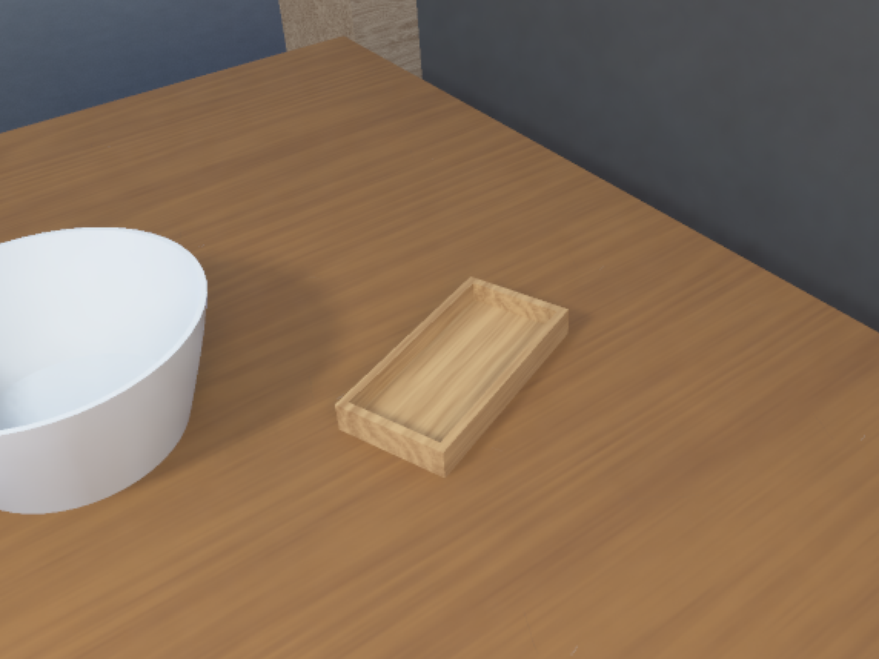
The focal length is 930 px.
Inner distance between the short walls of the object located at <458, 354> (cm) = 10.3
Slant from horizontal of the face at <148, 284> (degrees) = 73
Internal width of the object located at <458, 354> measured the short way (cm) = 4.9
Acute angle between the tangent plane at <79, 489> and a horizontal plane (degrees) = 71
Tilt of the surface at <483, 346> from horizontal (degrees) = 0
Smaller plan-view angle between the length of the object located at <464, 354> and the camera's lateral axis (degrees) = 56
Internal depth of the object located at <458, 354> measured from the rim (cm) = 1.1
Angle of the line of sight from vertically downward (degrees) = 51
